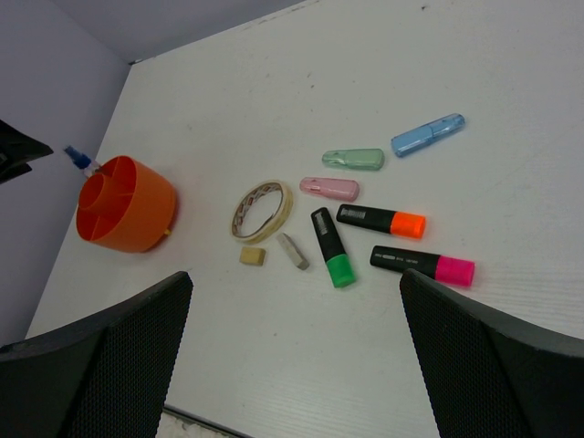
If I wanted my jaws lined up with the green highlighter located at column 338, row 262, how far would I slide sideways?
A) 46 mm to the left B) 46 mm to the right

B

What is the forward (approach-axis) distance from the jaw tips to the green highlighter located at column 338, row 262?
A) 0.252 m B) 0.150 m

B

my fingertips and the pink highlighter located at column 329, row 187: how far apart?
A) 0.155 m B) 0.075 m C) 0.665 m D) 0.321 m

D

